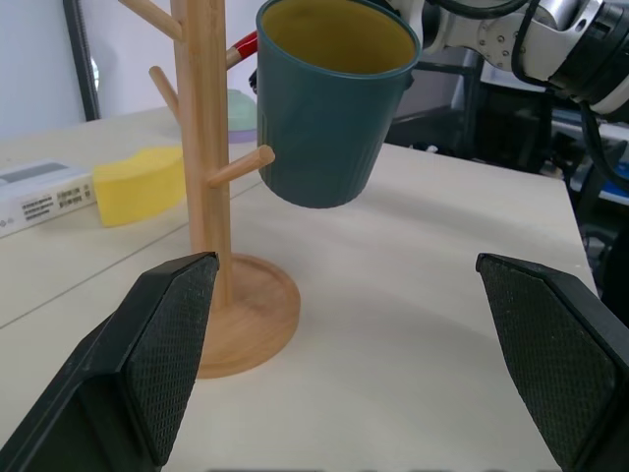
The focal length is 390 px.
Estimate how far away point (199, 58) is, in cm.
18.6
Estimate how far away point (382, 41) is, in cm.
21.8
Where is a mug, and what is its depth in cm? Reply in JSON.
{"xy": [319, 105], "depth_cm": 18.6}
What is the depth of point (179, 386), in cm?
7.5
